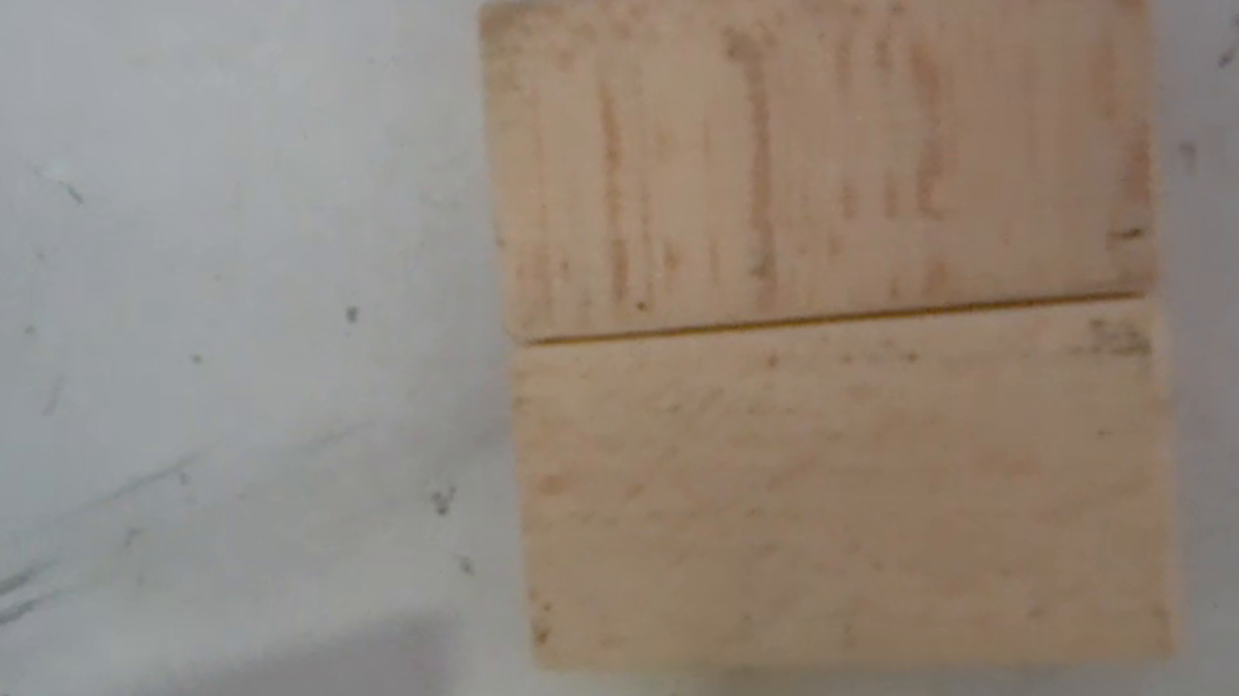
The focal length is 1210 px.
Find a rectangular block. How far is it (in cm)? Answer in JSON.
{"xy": [862, 135], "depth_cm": 10.6}
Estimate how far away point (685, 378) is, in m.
0.111
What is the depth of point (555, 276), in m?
0.113
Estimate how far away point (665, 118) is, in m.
0.109
